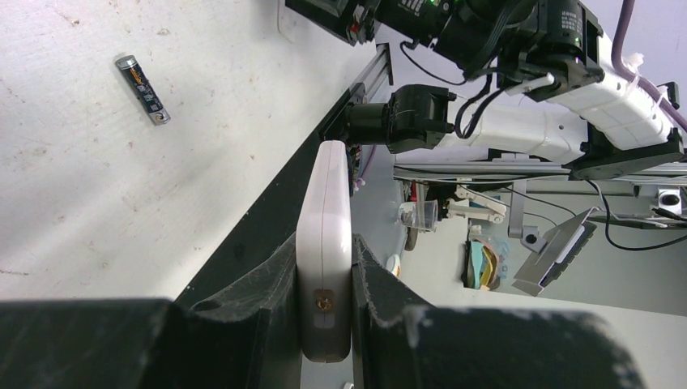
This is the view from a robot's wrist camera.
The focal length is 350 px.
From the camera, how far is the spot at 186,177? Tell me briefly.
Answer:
Close to 252 mm.
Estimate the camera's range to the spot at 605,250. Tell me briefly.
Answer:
Roughly 2672 mm.
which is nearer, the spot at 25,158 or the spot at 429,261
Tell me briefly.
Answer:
Should be the spot at 25,158.
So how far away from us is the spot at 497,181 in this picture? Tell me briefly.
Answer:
Maybe 809 mm.
